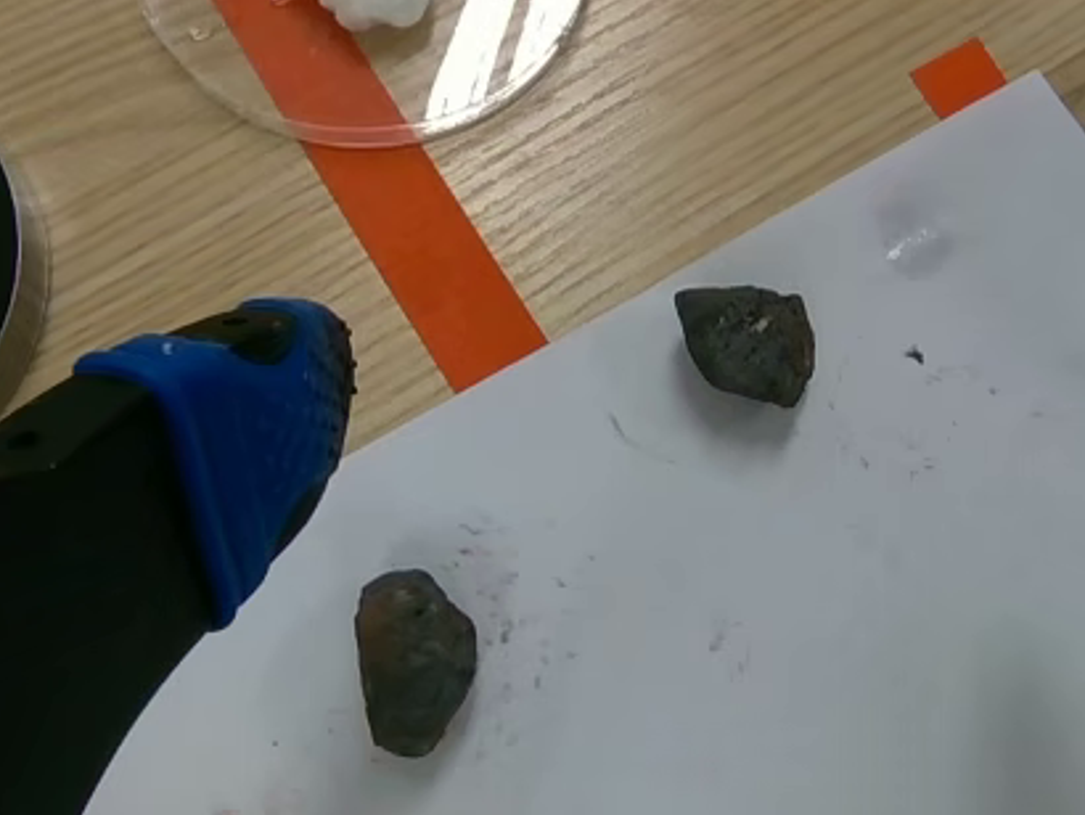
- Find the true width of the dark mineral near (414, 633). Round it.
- 2 cm
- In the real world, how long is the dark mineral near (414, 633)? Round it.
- 3 cm
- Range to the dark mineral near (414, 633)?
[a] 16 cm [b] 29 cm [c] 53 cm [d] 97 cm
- a
